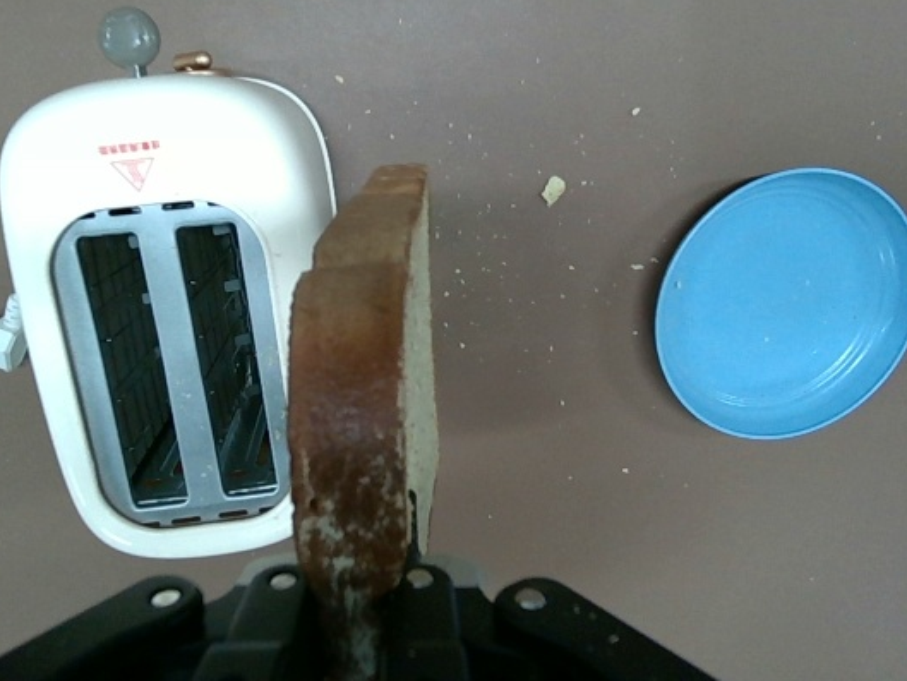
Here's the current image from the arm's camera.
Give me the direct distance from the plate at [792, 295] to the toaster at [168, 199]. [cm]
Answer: Going straight from the plate at [792, 295] to the toaster at [168, 199] covers 43.4 cm.
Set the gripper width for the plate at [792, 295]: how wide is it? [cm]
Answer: The plate at [792, 295] is approximately 19.8 cm in width.
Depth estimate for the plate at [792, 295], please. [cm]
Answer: In camera coordinates, the plate at [792, 295] has a depth of 48.1 cm.
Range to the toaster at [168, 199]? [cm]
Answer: The camera is separated from the toaster at [168, 199] by 27.2 cm.
